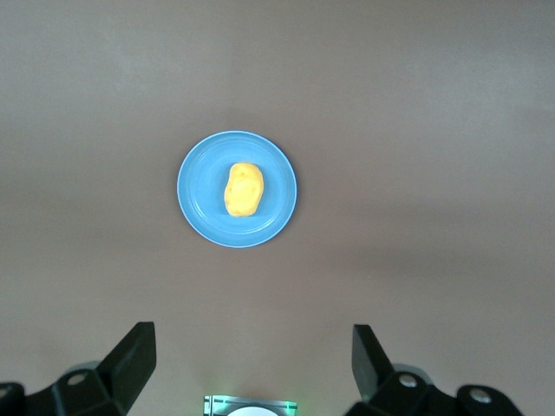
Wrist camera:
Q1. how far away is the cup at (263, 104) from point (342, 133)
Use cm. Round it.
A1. not in view

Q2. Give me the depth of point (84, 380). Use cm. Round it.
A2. 10 cm

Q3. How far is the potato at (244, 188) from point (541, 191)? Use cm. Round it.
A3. 51 cm

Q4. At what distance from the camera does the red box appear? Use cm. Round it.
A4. no red box in view

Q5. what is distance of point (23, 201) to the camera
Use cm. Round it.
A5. 59 cm

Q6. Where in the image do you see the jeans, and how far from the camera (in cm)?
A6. no jeans visible

